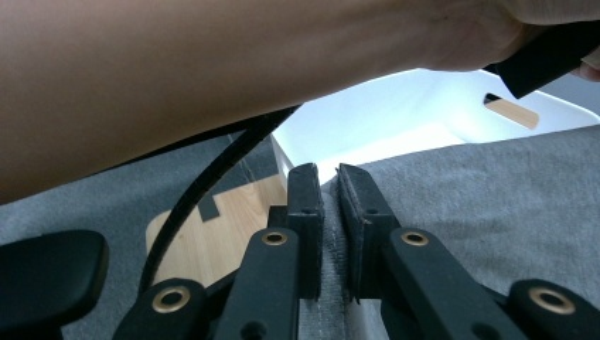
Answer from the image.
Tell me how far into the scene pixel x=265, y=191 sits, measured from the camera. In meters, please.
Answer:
About 0.385m from the camera.
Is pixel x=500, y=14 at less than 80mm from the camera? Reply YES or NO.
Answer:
NO
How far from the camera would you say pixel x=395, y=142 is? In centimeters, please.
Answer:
I'd say 43.1cm.
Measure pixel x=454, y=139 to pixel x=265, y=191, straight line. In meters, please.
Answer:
Best guess: 0.269m.
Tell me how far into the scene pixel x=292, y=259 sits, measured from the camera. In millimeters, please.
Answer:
Roughly 63mm.
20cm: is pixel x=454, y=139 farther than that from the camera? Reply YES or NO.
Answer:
YES
